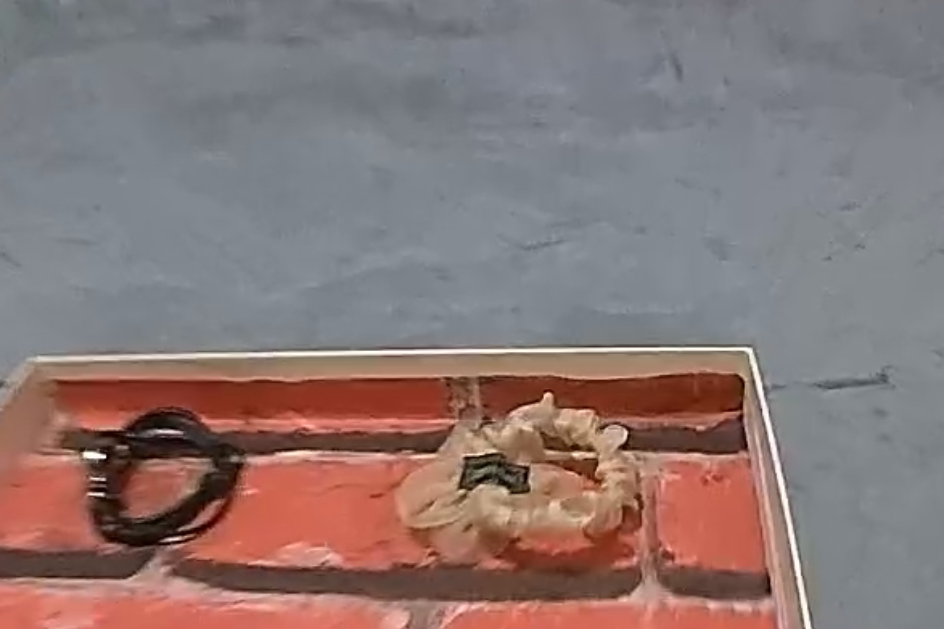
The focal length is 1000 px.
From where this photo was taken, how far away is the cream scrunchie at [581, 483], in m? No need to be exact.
0.36 m
